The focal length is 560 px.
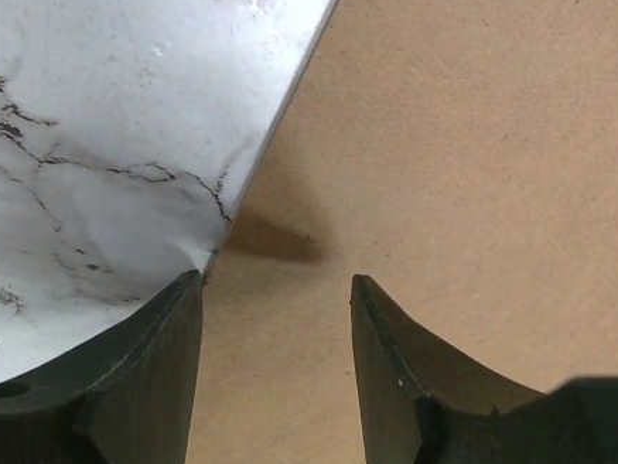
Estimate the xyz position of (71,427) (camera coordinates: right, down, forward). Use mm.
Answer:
(-27, 22, 63)

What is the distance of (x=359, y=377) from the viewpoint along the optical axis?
0.129 metres

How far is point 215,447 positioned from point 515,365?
124 millimetres

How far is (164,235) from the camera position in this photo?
0.139 meters

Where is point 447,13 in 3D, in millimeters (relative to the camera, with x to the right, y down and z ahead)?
(34, -53, 133)

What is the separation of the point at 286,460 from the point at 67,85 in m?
0.161

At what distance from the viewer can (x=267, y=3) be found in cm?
11.7

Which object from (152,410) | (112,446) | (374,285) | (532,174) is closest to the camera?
(112,446)

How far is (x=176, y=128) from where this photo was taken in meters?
0.125

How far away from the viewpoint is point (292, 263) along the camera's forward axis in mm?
159

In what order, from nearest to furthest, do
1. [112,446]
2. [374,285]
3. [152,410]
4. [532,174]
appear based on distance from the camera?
[112,446], [152,410], [374,285], [532,174]

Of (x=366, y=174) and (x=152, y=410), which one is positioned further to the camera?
(x=366, y=174)

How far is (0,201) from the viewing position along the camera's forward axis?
0.119 meters

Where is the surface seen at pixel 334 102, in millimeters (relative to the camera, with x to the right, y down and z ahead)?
(6, -32, 136)

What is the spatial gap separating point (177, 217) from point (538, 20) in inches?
4.16

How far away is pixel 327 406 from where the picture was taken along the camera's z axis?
0.202 meters

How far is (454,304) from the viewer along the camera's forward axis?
19.4cm

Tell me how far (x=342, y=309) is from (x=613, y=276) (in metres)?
0.113

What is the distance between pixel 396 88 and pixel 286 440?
134mm

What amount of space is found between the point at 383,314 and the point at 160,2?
0.077 metres

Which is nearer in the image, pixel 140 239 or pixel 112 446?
pixel 112 446

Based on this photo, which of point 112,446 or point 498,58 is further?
point 498,58

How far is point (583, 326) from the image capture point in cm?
22.6
